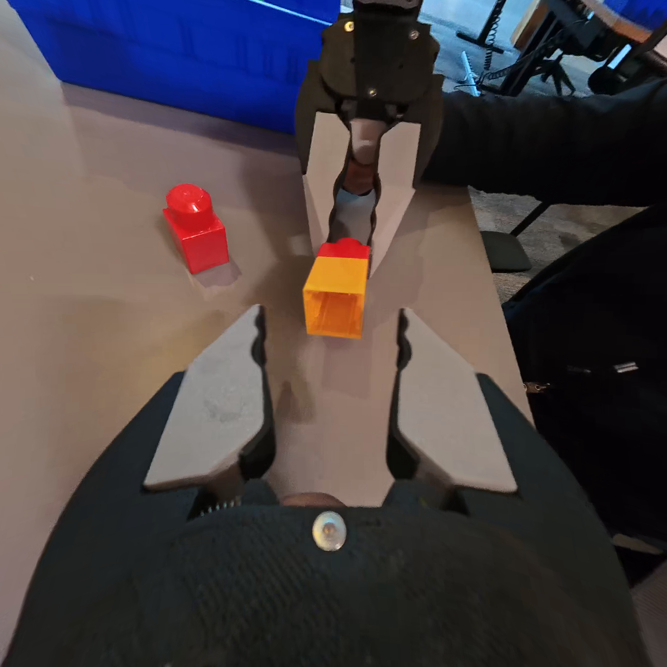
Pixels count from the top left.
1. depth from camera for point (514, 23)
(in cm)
327.7
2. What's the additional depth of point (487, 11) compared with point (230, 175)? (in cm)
310.4
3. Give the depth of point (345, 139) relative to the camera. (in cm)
18.6
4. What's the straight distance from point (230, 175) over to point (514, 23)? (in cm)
505.7
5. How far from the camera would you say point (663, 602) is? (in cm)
30.9
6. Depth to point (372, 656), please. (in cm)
3.8
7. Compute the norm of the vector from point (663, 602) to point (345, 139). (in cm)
56.1
